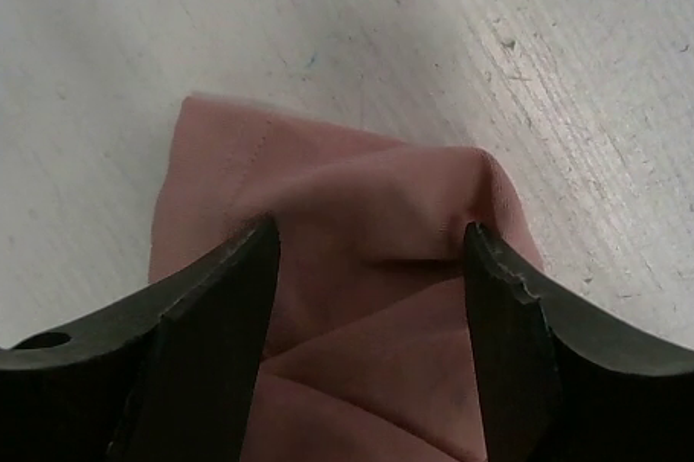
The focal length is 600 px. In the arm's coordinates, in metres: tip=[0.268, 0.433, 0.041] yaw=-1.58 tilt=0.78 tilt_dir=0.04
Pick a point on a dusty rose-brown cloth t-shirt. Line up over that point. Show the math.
Dusty rose-brown cloth t-shirt: pixel (365, 427)
Where the gripper would land: (370, 232)
Error right in the picture ≈ -0.001 m
Error up in the picture ≈ -0.056 m
Picture right, in the arm's axes = (cos(yaw), sin(yaw)) = (cos(-1.58), sin(-1.58)) = (-0.009, -1.000)
Picture up, in the arm's axes = (-sin(yaw), cos(yaw)) = (1.000, -0.009)
Move = error right * picture right + error up * picture up = -0.001 * (-0.009, -1.000) + (-0.056) * (1.000, -0.009) = (-0.056, 0.002) m
Goal = tip + move = (0.268, 0.433) + (-0.056, 0.002) = (0.212, 0.435) m
Distance to move = sqrt((-0.056)^2 + 0.002^2) = 0.056 m
Already lined up (within 0.02 m)? 0.056 >= 0.02, so no
